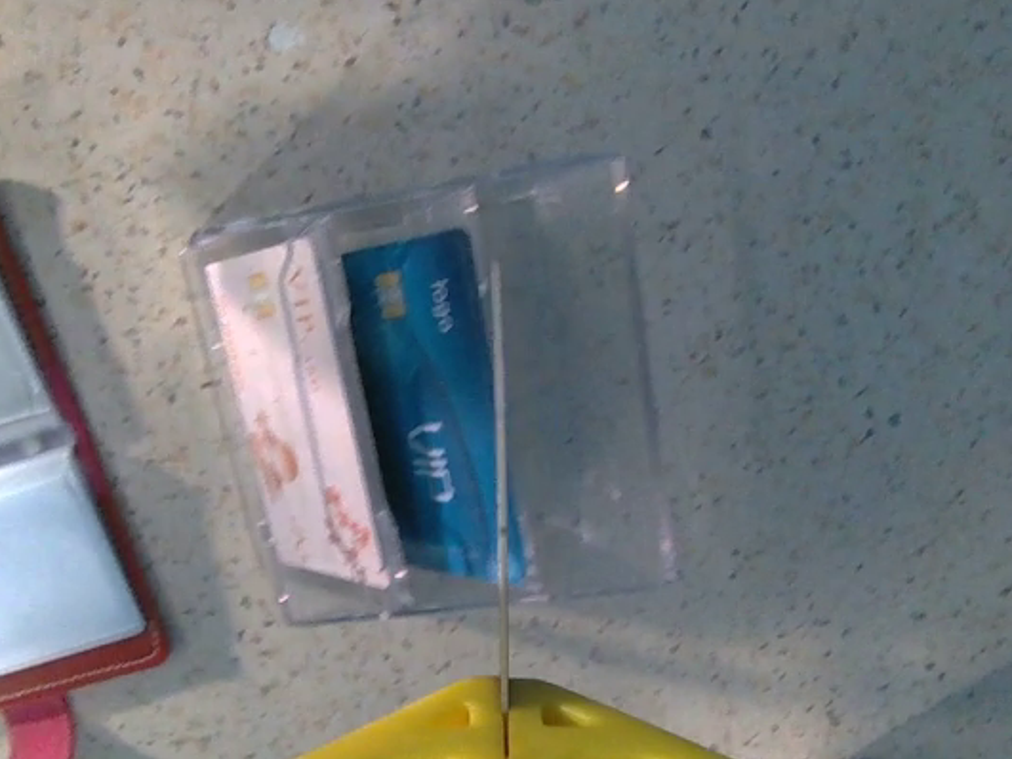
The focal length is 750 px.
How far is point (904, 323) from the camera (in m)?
0.235
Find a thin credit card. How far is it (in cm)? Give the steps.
Position in the image: (414, 296)
Edge pixels: (404, 241), (460, 574)
Size in pixels = √((460 − 404)² + (574 − 241)²) = 338 px
Actual size ≈ 8.6 cm
Depth = focal length × actual size ÷ size in pixels = 750 × 8.6 ÷ 338 = 19.1 cm
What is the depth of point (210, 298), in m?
0.221
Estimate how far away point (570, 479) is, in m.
0.239
